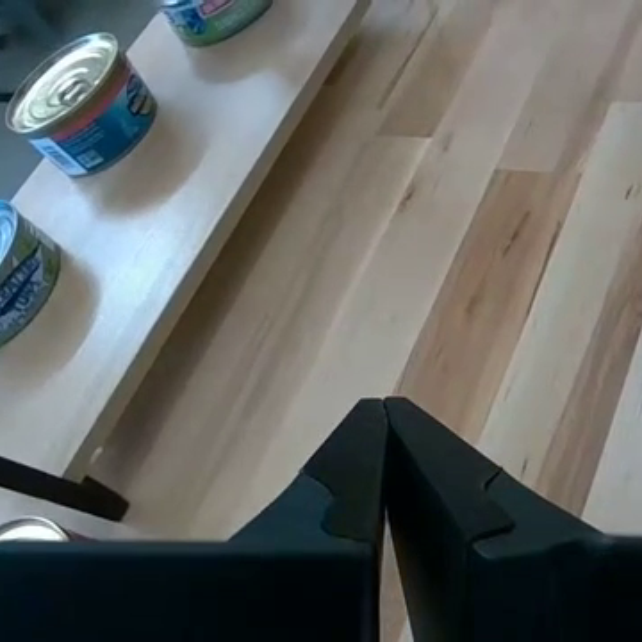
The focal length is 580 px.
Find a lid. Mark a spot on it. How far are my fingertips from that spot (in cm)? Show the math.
Where the fingertips would meet: at (389, 427), depth ≈ 11.0 cm
Lid: at (65, 81), depth ≈ 35.4 cm
Forward = object depth - fingertip depth = 35.4 - 11.0 = 24.4 cm
Right of the fingertips ≈ -17.8 cm
Down from the fingertips ≈ -17.1 cm
Total distance = sqrt(forward^2 + right^2 + down^2) = sqrt(24.4^2 + (-17.8)^2 + (-17.1)^2) = 34.7 cm
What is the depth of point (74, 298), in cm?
31.3
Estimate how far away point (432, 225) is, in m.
0.295
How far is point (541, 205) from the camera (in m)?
0.274
